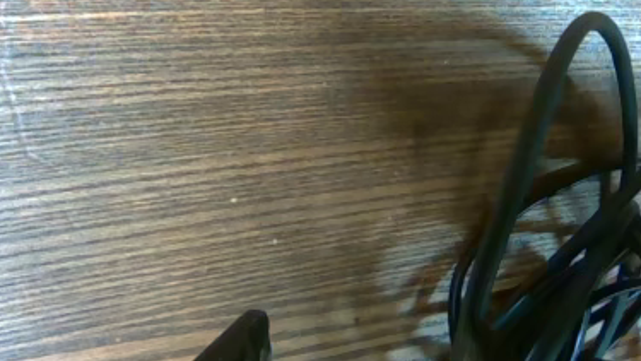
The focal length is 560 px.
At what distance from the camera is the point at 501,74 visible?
147mm

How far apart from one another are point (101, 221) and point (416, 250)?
80mm

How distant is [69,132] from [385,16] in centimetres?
7.6

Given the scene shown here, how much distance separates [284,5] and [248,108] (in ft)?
0.082

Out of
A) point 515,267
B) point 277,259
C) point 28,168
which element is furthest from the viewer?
point 515,267

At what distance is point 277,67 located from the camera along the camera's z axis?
0.428 ft

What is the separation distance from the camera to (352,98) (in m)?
0.137

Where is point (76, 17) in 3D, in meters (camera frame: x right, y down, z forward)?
(-0.050, -0.034, 0.117)

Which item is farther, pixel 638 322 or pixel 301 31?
pixel 638 322

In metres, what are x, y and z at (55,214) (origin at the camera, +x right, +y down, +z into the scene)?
(-0.057, 0.007, 0.126)

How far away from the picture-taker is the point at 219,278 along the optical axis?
0.140 metres

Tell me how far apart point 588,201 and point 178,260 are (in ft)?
0.401

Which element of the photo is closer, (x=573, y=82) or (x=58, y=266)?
(x=58, y=266)

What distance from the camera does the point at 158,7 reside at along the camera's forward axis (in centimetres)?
12.0

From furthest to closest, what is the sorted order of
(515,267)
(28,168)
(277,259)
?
(515,267) → (277,259) → (28,168)

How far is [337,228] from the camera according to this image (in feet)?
0.478

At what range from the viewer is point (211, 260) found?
5.46 inches

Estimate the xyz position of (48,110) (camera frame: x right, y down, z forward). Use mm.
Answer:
(-56, -15, 120)

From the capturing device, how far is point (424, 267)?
15.7 cm

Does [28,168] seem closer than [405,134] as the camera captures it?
Yes

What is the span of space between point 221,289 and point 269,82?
0.052 m

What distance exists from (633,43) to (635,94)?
1.6 cm

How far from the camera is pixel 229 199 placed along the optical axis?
0.136 metres
